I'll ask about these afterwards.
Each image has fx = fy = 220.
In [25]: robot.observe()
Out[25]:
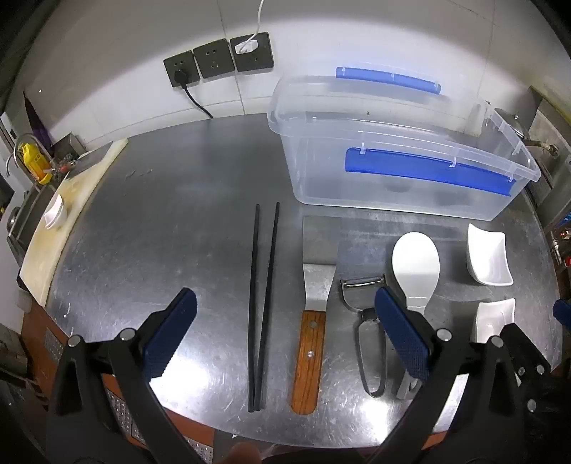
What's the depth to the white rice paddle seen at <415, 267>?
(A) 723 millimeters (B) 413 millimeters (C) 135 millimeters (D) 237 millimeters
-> D
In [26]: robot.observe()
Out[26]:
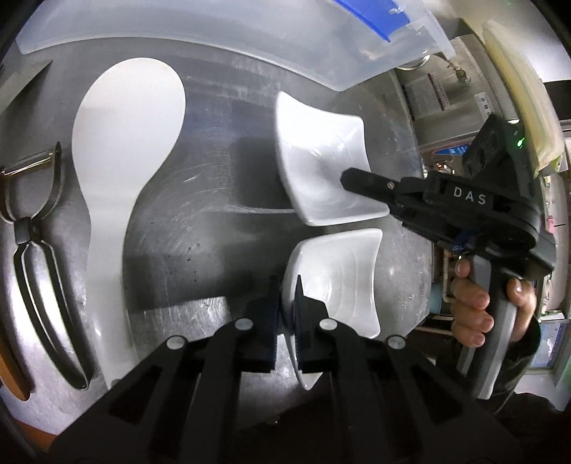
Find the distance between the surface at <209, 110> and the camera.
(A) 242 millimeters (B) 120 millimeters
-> B
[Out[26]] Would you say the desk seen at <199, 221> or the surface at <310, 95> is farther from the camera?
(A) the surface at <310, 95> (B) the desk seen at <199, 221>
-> A
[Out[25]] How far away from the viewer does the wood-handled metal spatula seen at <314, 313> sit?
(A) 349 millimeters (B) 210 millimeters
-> B
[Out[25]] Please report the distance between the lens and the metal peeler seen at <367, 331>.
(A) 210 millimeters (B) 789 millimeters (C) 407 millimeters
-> A
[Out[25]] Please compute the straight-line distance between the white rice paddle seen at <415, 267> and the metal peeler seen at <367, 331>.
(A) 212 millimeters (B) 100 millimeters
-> B
